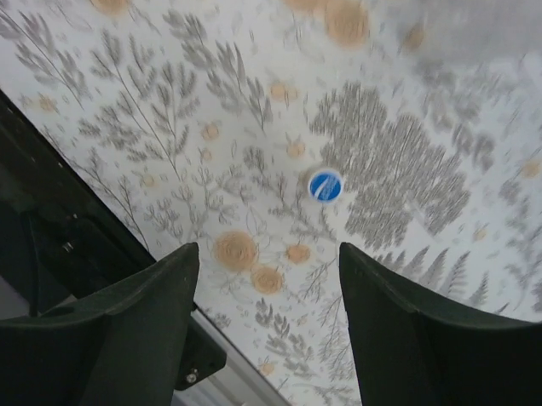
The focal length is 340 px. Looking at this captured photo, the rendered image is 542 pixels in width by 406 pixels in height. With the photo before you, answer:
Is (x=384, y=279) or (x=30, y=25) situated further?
(x=30, y=25)

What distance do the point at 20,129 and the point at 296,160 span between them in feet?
0.746

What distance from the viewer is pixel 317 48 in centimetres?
24.7

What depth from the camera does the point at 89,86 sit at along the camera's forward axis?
0.257 metres

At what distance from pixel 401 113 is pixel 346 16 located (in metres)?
0.083

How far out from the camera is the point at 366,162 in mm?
273

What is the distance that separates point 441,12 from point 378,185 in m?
0.133

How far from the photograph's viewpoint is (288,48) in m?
0.247

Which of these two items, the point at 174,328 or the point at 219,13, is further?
the point at 219,13

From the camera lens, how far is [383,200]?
11.14 inches

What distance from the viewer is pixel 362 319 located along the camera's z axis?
0.362 ft

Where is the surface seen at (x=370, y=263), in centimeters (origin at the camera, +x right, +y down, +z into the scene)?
(3.4, 2.1, 11.5)

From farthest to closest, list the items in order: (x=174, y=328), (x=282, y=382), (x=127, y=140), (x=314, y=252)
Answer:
(x=282, y=382) → (x=314, y=252) → (x=127, y=140) → (x=174, y=328)

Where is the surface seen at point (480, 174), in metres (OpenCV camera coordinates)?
(0.173, -0.023, 0.275)

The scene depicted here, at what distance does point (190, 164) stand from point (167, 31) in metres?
0.100

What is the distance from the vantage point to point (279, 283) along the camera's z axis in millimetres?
310

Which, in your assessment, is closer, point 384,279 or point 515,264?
point 384,279

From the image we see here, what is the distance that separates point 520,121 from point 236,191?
0.762 feet

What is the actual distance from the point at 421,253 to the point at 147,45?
28.3 centimetres

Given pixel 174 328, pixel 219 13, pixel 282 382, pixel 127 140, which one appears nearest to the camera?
pixel 174 328

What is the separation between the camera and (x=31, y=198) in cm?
28.9

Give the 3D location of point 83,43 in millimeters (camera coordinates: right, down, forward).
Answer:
(-140, -118, 248)

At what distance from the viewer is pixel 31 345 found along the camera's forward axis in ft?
0.153
